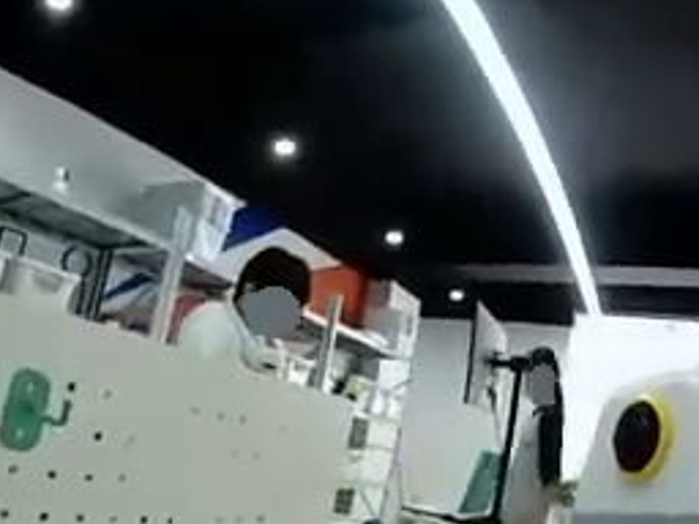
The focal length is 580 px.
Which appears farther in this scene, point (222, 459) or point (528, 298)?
point (528, 298)

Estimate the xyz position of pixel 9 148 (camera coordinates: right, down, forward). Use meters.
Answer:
(-1.687, -0.631, 2.549)

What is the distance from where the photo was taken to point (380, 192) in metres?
4.52

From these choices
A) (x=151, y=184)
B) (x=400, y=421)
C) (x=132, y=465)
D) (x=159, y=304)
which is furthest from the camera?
(x=400, y=421)

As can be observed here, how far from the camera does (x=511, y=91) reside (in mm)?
2419

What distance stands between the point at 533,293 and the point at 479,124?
2.69 metres

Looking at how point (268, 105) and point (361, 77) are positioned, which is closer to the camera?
point (361, 77)

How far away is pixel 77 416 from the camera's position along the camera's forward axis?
0.29 meters

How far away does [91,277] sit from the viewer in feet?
9.58

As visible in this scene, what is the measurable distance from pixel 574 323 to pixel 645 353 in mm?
855

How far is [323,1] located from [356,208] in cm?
231.9

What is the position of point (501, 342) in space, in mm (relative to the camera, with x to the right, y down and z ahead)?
(658, 319, 2401)

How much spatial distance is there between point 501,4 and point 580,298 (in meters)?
3.91

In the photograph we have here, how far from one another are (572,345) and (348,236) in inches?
103.32

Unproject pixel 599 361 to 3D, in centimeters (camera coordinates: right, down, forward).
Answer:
(259.3, 89.2, 543.4)

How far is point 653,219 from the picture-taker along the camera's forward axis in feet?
13.73

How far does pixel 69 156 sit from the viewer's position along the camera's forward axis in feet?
9.45

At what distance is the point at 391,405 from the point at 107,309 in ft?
8.88

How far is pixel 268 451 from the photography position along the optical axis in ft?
1.45

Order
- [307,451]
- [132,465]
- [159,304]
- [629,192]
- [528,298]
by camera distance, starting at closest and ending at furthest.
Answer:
[132,465]
[307,451]
[159,304]
[629,192]
[528,298]

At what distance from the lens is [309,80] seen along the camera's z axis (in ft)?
10.78

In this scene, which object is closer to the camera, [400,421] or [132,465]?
[132,465]

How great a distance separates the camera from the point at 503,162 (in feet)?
12.77
